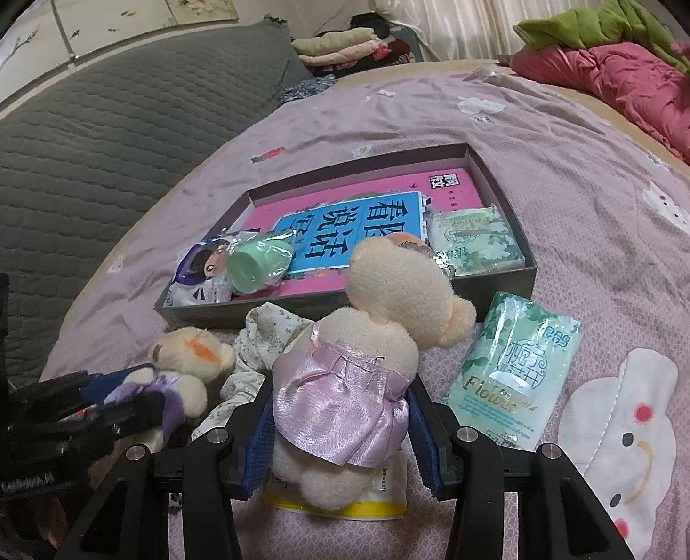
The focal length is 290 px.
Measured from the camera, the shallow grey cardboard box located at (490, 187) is 8.6 in away.
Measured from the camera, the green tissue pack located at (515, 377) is 4.1 in away.
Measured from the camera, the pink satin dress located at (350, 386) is 3.4 in away.
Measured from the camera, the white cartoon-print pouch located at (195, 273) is 9.0 in away.
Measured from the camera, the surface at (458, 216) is 7.4 in away.
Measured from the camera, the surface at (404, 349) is 3.8 in away.
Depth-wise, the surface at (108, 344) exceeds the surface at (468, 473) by 8.1 in.
